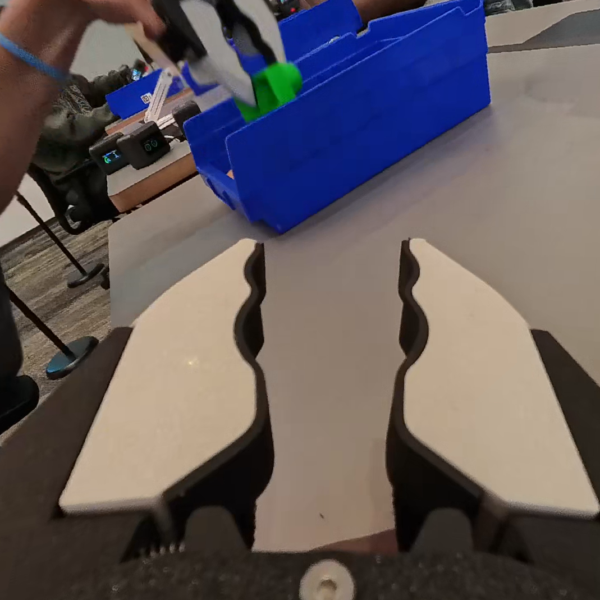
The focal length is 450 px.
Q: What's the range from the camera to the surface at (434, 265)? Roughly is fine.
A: approximately 11 centimeters
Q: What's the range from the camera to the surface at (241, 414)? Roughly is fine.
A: approximately 8 centimeters
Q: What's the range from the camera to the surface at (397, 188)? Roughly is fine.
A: approximately 39 centimeters
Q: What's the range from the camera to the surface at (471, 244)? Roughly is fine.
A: approximately 28 centimeters
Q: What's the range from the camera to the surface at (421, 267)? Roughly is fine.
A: approximately 11 centimeters
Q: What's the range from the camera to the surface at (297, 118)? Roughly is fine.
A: approximately 37 centimeters
